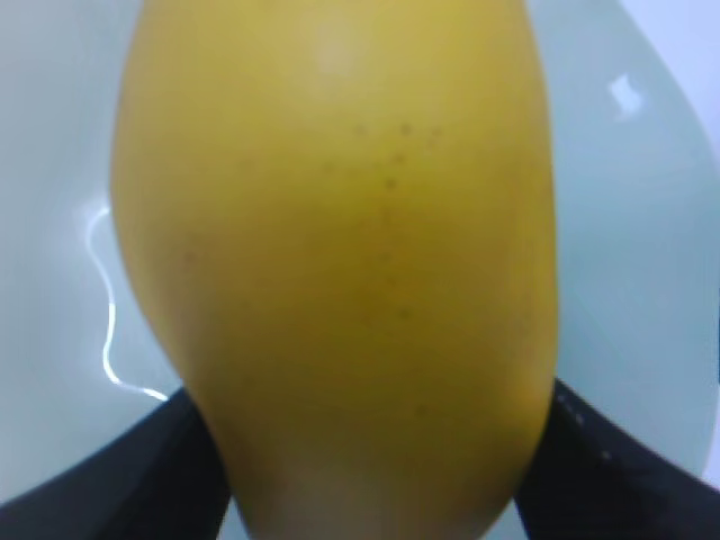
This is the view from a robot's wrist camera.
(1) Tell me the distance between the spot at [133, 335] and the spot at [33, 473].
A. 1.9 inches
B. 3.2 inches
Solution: A
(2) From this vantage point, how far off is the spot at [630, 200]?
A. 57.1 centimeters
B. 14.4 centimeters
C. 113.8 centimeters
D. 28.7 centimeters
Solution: B
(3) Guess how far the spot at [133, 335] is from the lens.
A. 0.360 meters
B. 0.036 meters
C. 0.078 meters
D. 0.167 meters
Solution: D
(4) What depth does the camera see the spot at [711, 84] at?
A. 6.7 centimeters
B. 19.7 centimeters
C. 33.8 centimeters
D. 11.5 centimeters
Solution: B
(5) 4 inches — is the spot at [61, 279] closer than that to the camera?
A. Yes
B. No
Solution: B
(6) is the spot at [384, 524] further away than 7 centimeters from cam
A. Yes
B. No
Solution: A
